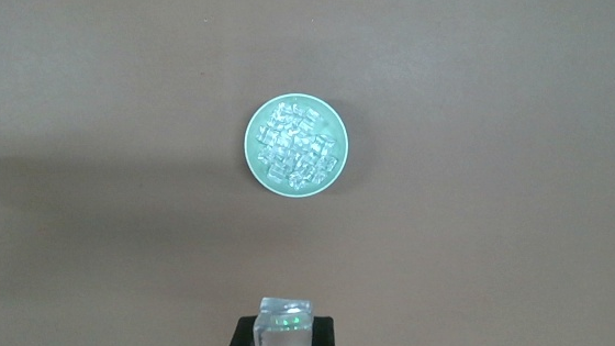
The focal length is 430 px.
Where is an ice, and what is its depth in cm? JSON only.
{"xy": [284, 320], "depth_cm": 14.9}
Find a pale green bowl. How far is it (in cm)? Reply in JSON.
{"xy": [334, 127], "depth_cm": 57.4}
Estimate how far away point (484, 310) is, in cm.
64.4
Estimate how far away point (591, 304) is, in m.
0.64
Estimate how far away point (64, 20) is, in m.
0.58
